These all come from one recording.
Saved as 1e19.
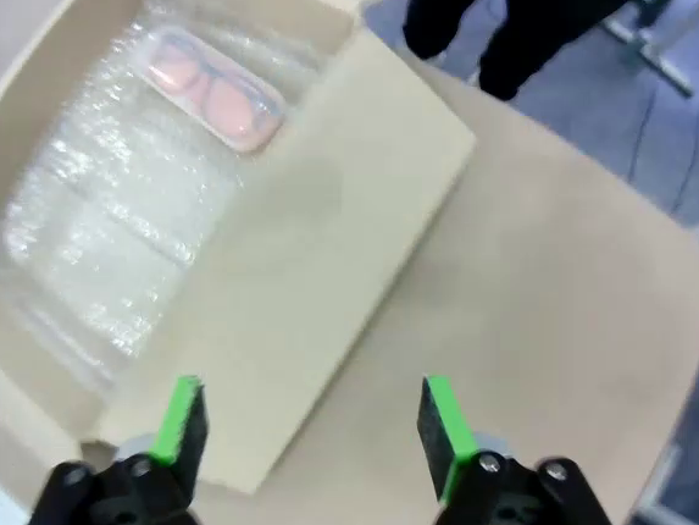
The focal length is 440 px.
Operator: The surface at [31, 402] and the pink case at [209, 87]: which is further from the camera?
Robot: pink case at [209, 87]
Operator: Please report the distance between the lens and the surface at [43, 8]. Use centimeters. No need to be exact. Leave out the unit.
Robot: 39
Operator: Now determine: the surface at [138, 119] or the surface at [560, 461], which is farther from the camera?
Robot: surface at [138, 119]
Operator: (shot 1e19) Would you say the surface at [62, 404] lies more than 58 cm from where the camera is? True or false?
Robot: false
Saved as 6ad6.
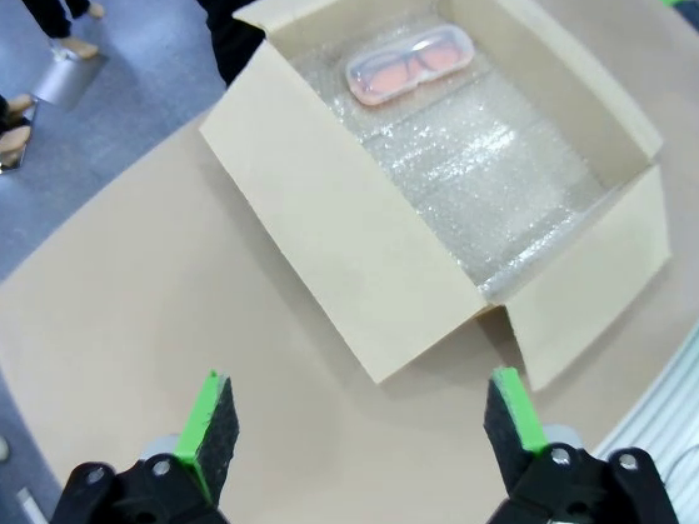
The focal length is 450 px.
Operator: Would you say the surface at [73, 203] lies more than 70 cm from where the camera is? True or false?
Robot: true
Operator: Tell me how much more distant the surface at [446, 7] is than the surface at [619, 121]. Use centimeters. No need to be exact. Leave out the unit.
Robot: 11
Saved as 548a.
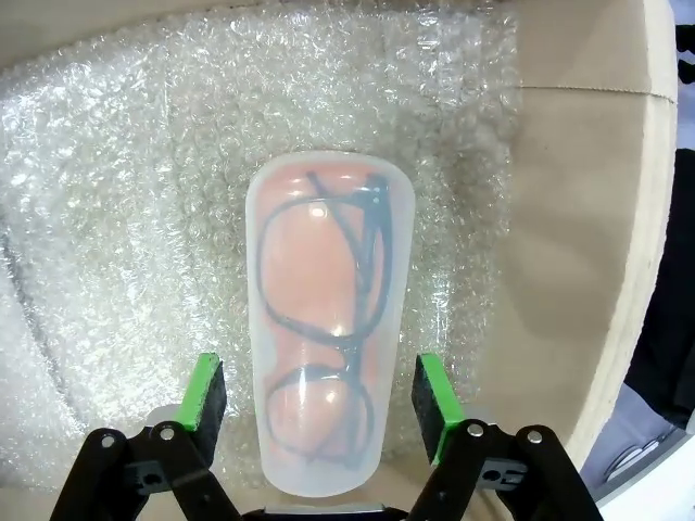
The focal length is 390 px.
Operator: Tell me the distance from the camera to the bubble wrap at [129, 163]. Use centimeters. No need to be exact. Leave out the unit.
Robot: 13
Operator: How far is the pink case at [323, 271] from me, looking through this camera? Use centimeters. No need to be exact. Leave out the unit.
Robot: 13
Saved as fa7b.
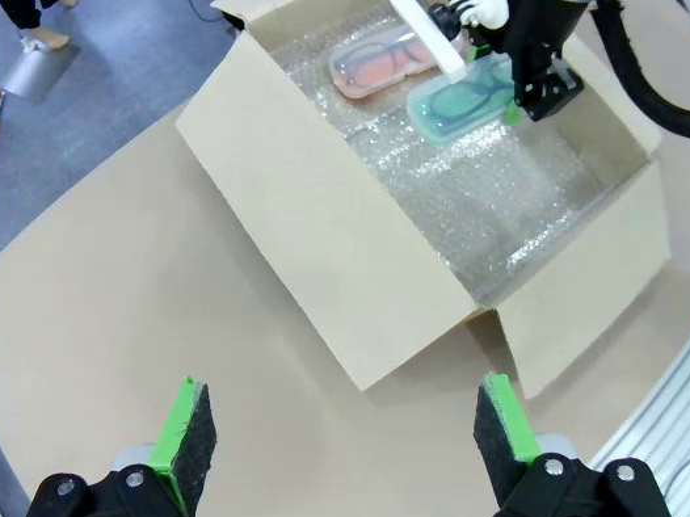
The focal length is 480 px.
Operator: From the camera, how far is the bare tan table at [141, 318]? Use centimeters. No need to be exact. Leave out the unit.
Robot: 45
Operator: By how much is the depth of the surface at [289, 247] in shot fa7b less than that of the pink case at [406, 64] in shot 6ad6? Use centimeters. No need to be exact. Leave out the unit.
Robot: 8
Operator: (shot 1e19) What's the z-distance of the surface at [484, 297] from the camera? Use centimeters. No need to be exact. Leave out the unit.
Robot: 36
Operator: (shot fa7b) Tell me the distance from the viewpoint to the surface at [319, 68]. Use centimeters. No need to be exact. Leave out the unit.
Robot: 51
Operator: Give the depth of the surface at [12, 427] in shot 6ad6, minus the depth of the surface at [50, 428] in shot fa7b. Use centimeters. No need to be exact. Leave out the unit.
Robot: 81
